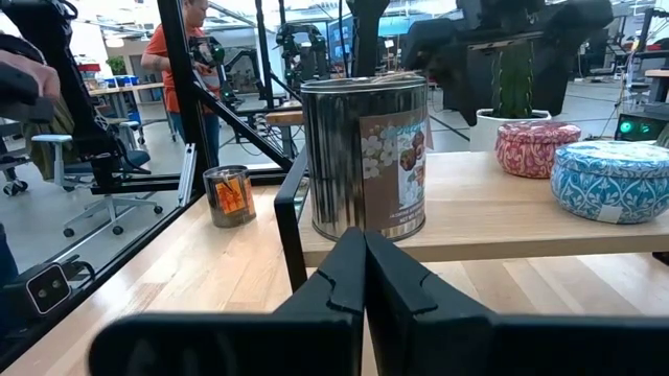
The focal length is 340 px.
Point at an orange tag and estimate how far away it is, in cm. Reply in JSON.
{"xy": [231, 197], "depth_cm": 55.1}
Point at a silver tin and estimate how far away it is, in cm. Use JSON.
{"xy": [342, 100], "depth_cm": 16.9}
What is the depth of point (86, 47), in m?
3.785
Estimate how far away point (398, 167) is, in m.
0.182
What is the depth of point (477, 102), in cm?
33.7
